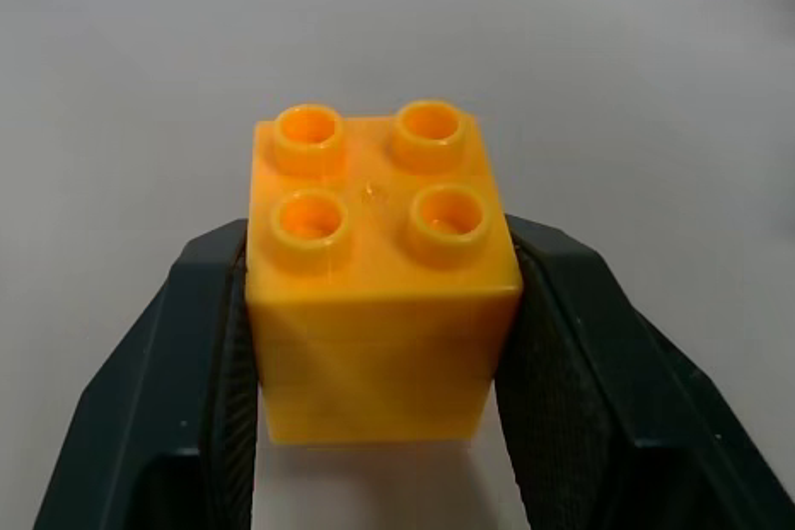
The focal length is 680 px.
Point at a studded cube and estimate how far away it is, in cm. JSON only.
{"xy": [379, 275], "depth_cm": 7.6}
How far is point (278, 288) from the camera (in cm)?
7.6
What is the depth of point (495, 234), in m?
0.08
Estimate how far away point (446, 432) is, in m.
0.09
